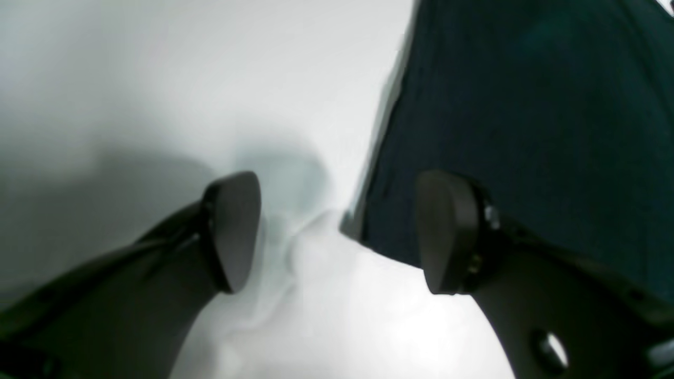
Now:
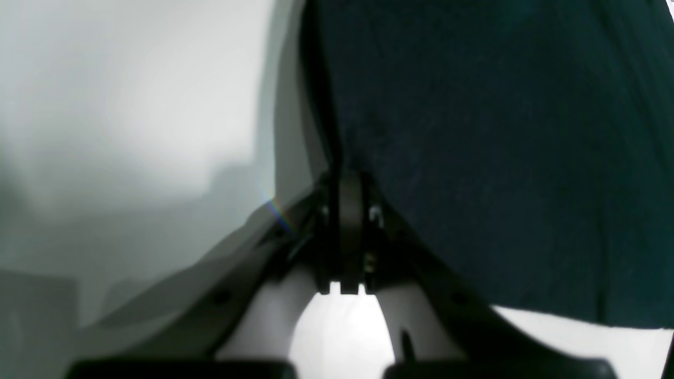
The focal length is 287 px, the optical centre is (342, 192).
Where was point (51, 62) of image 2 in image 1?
[246, 118]
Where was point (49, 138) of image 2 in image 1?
[243, 163]
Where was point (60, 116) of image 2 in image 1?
[249, 150]
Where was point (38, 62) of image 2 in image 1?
[240, 118]
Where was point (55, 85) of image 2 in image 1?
[248, 131]
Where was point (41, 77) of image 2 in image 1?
[241, 127]
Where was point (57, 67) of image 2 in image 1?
[249, 120]
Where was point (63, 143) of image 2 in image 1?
[250, 167]
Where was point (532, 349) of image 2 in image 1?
on the gripper
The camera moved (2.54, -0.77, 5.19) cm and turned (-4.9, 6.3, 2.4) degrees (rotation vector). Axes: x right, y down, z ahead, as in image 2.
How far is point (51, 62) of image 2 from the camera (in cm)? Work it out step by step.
Match in image 1: (246, 118)
Lens distortion: too large to triangulate
Depth by eye ≈ 9.1 cm
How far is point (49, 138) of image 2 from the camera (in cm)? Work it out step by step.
Match in image 1: (243, 163)
Lens distortion: small
With the camera's turn undone = (243, 163) rotated by (4.9, -6.3, -2.4) degrees = (203, 141)
Shift in x = 203 − 49 = 154 px
Pixels from centre = 203 − 342 = -139 px
Depth = (focal length × move right − pixels from centre × move ahead) / shift = (287 × 2.54 − (-139) × 5.19) / 154 = (728.98 − (-721.41)) / 154 = 1450.39 / 154 = 9.4 cm
